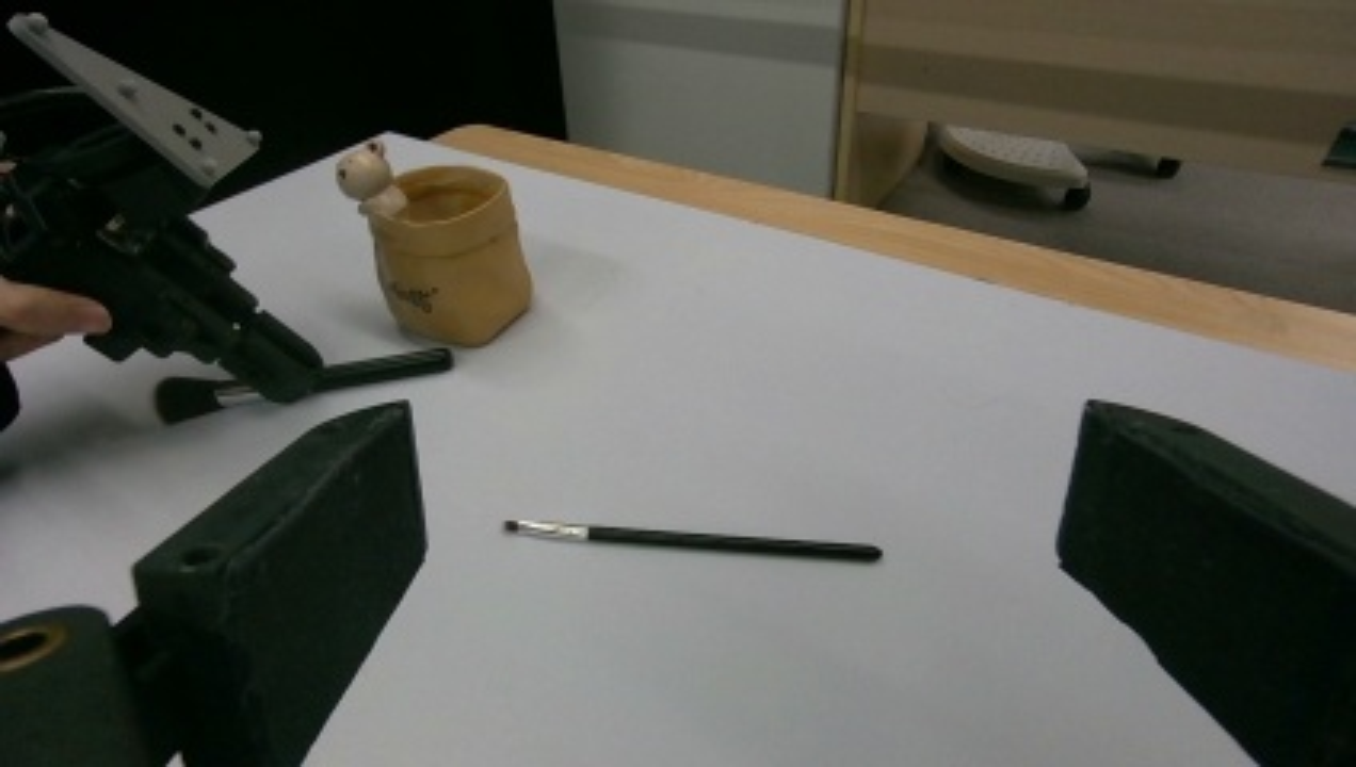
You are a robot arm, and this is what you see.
- Please say whether the tan bag-shaped cup at pixel (x=455, y=276) is too wide for gripper fingers that open to 7 inches. (yes/no)
- No.
- For the brush at pixel (x=190, y=397), the stationary target, which direction must the tan bag-shaped cup at pixel (x=455, y=276) be moved horizontally in the image?
- Left.
- Tell me if the brush at pixel (x=190, y=397) is up or down from the tan bag-shaped cup at pixel (x=455, y=276) in this photo.
- Down.
